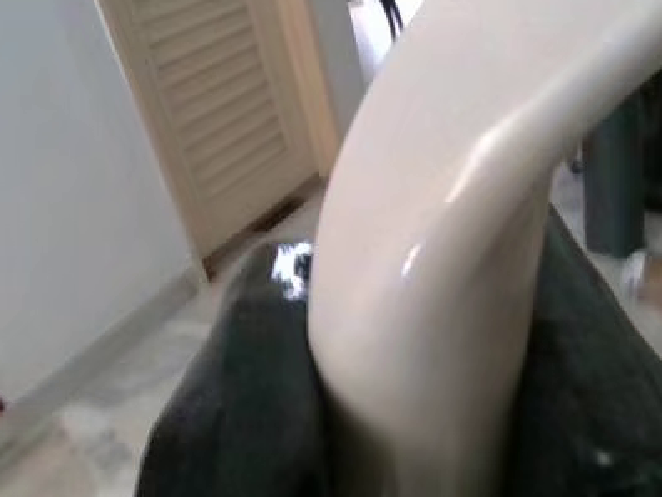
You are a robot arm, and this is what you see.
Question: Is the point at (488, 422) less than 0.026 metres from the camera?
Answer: No

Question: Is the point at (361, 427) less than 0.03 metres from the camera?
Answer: No

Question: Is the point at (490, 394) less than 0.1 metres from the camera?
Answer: Yes

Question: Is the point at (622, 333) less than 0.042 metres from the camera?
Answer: No

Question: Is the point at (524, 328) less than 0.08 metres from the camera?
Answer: Yes

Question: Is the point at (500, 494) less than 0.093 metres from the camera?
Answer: Yes

